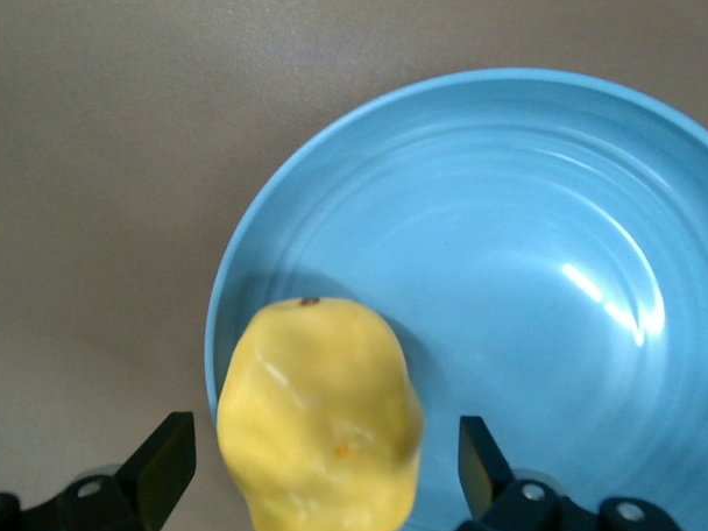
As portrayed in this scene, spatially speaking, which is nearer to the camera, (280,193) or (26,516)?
(26,516)

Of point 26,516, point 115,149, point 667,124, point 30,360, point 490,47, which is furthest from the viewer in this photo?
point 30,360

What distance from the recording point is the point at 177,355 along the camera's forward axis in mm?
192

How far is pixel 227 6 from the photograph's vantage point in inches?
6.52

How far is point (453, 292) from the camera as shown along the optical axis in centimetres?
16.9

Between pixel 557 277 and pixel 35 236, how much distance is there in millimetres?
211

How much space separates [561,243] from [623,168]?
32mm

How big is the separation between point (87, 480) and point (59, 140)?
0.136 m

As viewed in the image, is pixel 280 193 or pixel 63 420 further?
pixel 63 420

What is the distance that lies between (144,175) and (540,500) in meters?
0.173

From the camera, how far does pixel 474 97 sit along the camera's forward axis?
0.146m

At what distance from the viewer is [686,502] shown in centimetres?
16.4

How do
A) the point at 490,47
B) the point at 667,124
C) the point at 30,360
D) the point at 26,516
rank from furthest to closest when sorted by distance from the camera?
the point at 30,360, the point at 490,47, the point at 667,124, the point at 26,516

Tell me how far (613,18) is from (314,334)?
0.483 feet

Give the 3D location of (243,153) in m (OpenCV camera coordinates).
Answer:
(-0.042, -0.043, 0.174)

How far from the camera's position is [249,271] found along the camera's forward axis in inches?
6.39

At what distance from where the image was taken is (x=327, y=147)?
14.8 centimetres

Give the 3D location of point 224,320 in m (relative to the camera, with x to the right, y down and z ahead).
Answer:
(-0.046, 0.020, 0.160)

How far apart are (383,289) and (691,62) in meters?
0.133

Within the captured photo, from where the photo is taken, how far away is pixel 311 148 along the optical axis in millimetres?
145

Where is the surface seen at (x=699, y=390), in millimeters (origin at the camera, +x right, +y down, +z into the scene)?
(127, 46, 163)

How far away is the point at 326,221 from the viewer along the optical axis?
16.4 cm

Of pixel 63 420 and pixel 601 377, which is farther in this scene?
pixel 63 420
